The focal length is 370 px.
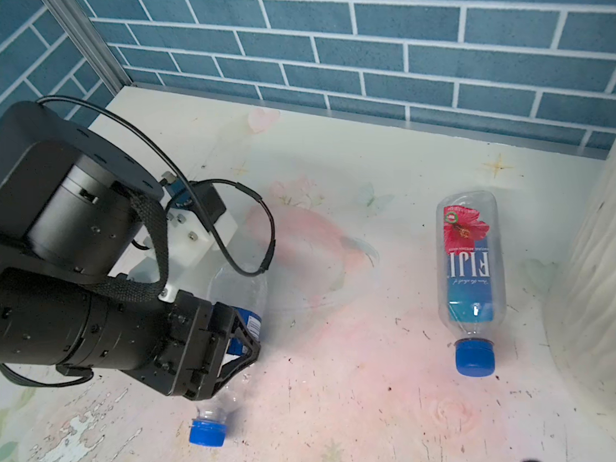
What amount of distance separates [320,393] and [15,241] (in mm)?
261

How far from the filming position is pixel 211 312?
278mm

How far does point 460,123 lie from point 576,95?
13.0 centimetres

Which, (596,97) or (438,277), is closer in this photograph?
(438,277)

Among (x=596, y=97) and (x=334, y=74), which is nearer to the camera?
(x=596, y=97)

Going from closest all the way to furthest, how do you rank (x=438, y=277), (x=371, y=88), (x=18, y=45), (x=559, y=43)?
(x=438, y=277) → (x=559, y=43) → (x=371, y=88) → (x=18, y=45)

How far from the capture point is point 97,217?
0.183m

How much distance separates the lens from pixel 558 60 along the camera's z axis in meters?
0.392

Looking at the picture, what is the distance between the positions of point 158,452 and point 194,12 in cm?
53.3

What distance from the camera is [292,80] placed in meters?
0.585

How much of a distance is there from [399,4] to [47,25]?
0.573m

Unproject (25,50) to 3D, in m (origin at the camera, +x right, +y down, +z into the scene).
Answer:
(-0.436, -0.257, 0.642)

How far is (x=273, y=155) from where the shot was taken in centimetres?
53.7

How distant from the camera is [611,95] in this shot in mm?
391

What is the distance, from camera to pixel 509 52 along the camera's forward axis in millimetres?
409

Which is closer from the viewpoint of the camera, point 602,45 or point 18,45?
point 602,45

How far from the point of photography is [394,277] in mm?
390

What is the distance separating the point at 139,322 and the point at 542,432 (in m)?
0.317

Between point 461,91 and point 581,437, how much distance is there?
1.216ft

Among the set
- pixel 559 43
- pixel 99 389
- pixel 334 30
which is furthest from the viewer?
pixel 334 30

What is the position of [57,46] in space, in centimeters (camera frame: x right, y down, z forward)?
(-41.1, -28.0, 68.0)

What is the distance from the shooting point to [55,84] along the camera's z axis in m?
0.687

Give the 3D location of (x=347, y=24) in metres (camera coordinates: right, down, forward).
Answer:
(0.050, -0.230, 0.475)
